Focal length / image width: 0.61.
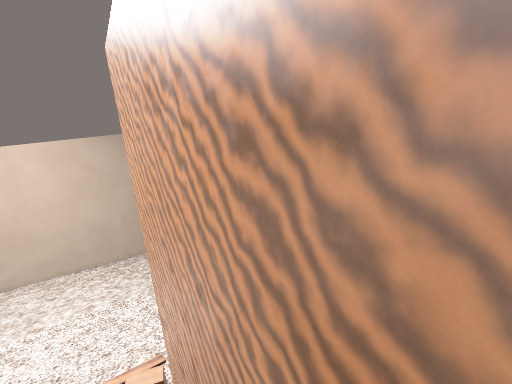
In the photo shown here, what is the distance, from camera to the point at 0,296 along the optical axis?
3.137 metres

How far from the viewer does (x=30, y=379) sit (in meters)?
1.805

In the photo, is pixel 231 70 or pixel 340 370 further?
pixel 231 70

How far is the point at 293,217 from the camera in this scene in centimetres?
19.7

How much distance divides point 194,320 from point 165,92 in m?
0.359

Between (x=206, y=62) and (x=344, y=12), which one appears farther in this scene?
(x=206, y=62)

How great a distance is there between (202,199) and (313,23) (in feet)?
0.784

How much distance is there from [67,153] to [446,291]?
393.9cm

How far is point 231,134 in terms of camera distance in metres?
0.253

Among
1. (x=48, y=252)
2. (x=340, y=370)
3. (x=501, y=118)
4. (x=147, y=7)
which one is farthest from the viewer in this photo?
(x=48, y=252)

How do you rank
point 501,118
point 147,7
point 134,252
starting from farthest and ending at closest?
1. point 134,252
2. point 147,7
3. point 501,118

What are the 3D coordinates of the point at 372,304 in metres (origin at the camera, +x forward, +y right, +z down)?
(0.151, 0.055, 0.054)

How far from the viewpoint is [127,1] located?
491mm

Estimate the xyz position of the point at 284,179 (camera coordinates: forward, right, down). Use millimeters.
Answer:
(197, 18, -8)

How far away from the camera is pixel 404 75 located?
114 mm

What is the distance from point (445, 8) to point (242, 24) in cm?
13.7

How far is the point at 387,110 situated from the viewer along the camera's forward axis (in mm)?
123

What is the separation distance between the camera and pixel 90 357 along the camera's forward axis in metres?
1.931

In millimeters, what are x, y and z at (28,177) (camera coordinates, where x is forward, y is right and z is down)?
(3269, -2346, -150)

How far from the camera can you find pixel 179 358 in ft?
2.511

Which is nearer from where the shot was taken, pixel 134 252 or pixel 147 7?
pixel 147 7

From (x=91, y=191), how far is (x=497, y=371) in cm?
394.7

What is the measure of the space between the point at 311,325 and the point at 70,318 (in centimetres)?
285.2
